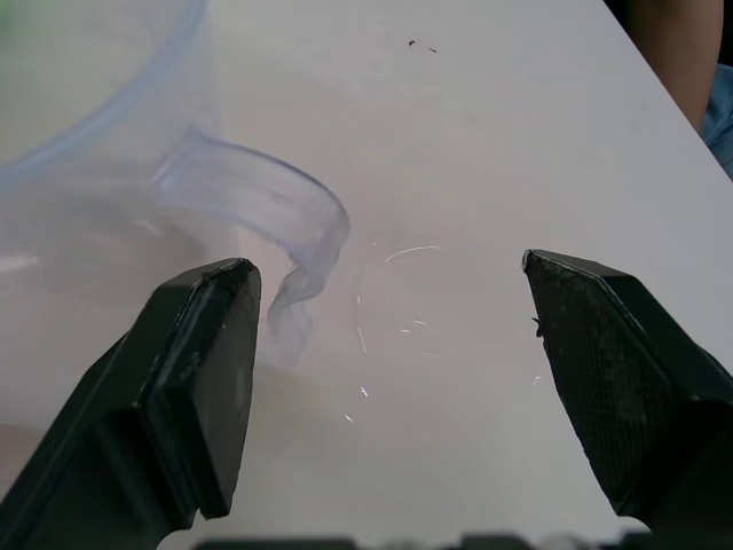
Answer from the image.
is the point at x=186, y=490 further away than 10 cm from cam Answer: No
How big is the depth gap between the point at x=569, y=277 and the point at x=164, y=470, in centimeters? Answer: 2.2 cm
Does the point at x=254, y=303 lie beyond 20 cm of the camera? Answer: No
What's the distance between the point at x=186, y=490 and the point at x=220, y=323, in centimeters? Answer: 2.4 cm
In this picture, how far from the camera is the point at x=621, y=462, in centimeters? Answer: 6.6 cm
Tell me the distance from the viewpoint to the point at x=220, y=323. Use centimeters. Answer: 7.0 cm
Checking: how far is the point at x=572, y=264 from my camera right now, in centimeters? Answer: 8.5 cm
